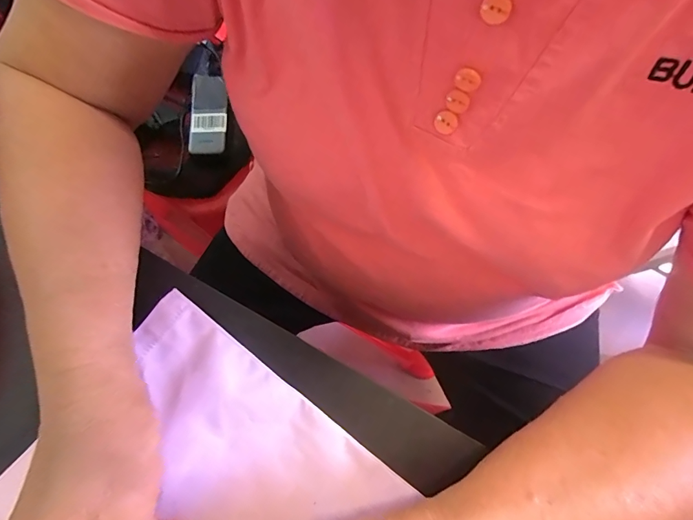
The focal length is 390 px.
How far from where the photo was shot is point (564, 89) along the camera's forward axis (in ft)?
0.57

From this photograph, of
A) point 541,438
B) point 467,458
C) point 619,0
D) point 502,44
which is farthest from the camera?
point 467,458

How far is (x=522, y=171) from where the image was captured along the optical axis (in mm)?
207

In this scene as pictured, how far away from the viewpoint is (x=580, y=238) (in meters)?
0.22

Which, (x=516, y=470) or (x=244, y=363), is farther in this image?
(x=244, y=363)

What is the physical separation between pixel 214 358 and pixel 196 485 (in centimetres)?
7.6

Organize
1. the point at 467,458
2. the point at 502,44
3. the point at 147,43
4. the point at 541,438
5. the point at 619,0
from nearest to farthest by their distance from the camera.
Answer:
the point at 619,0 < the point at 502,44 < the point at 541,438 < the point at 147,43 < the point at 467,458

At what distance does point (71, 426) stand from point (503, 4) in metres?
0.26

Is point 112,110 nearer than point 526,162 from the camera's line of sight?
No

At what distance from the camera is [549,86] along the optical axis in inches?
6.95

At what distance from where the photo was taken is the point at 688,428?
20.9 centimetres

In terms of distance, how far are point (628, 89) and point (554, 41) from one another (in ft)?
0.12

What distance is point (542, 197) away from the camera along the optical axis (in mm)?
211

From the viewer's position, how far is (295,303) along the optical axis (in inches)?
23.47

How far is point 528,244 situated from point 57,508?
0.26m

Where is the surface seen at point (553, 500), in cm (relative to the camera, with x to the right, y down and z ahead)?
(10.2, 11.9, 19.4)

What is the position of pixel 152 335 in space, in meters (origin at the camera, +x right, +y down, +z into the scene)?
(-0.130, 0.051, 0.257)

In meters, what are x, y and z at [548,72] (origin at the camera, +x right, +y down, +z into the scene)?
(0.089, -0.082, 0.173)

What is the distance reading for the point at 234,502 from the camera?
0.786 feet

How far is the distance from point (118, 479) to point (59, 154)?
0.19 metres

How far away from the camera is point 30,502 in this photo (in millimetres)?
150

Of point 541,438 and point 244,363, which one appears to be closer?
point 541,438

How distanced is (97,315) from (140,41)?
17.9cm
